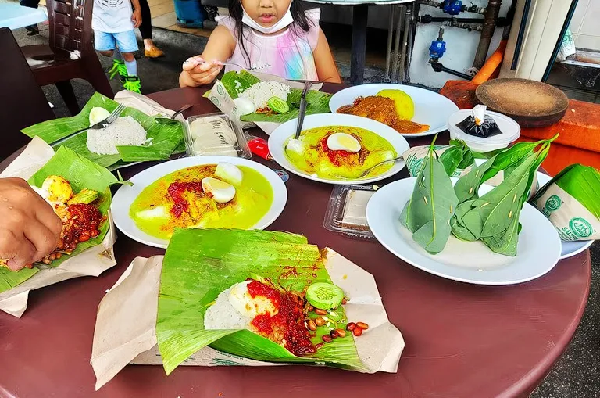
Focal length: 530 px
So which is further, pixel (348,224) or the white paper wrapping @ (142,307)? -> Pixel (348,224) is the farther one.
How far is the white oval plate @ (460,251) from the wooden bowl @ (524,101)? -> 635 mm or so.
What's the z-distance of the white plate with curry @ (198,198) from the camera? -> Roughly 690 mm.
